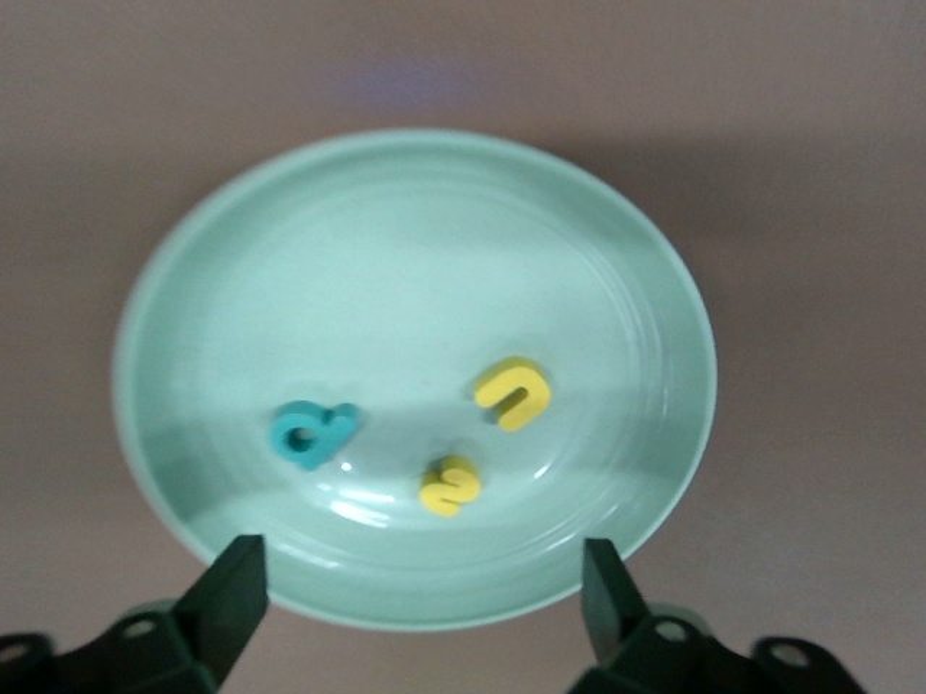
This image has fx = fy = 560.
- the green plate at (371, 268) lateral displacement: 0.8 in to the left.
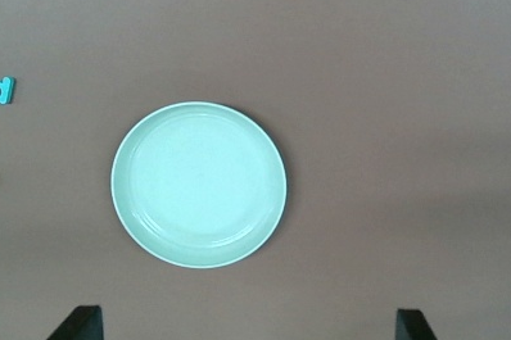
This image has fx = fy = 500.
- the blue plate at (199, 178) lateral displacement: 3.4 in to the left.
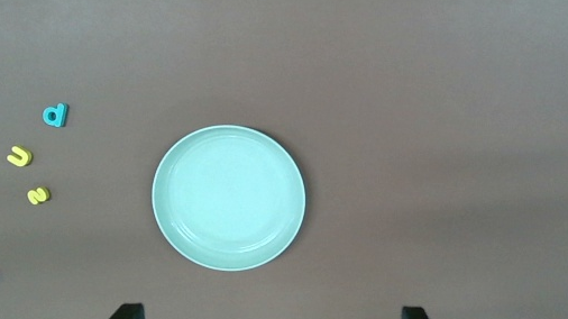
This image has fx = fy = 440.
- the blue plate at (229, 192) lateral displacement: 3.4 in to the left.
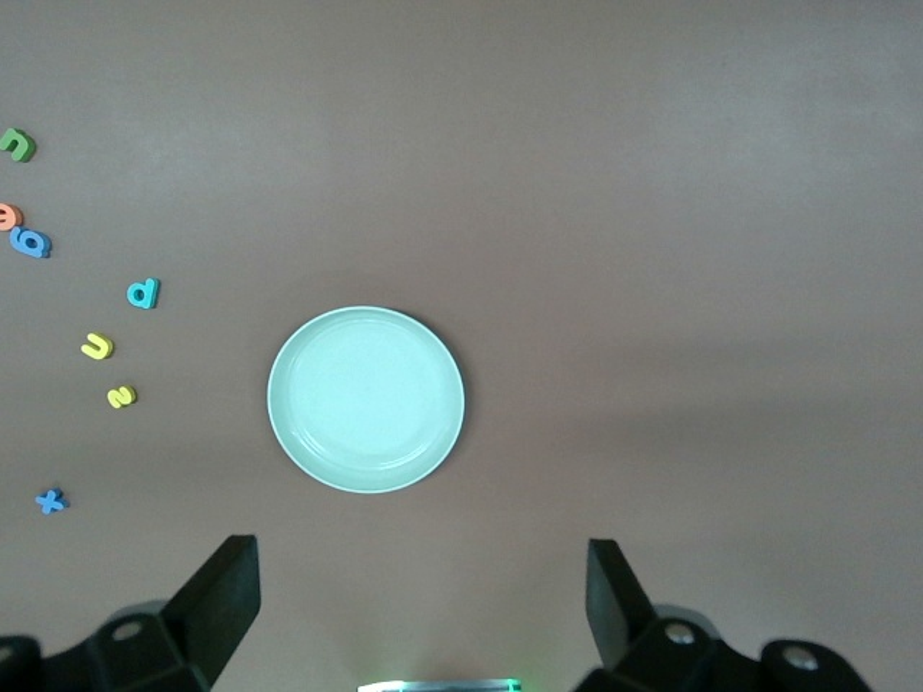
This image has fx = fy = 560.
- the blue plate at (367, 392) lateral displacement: 3.4 in to the left.
